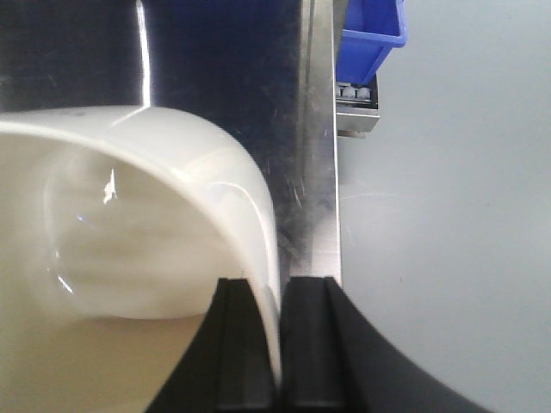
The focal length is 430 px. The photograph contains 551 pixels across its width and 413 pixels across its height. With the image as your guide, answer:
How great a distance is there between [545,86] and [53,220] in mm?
1430

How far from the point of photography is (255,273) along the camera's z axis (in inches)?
3.65

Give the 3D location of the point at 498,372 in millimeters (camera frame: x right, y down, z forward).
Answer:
(520, 421, 998)

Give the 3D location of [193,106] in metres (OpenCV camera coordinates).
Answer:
(-0.065, -0.068, 0.337)

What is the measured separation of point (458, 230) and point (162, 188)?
1.062 meters

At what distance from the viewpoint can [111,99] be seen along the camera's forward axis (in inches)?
13.24

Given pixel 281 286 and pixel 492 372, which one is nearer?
pixel 281 286

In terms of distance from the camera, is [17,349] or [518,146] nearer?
[17,349]

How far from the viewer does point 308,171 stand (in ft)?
1.074

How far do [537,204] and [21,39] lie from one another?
1.217 m

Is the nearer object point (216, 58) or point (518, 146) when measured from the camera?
point (216, 58)

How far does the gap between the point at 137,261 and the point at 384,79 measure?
122.4 cm

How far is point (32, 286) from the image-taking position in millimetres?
170

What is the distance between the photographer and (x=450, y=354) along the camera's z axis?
39.31 inches

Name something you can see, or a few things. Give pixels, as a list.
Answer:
- small blue plastic crate [371, 34]

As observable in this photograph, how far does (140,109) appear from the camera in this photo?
14.4 centimetres

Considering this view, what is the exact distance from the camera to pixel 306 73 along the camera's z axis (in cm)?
35.5

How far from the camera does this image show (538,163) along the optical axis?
3.908 ft
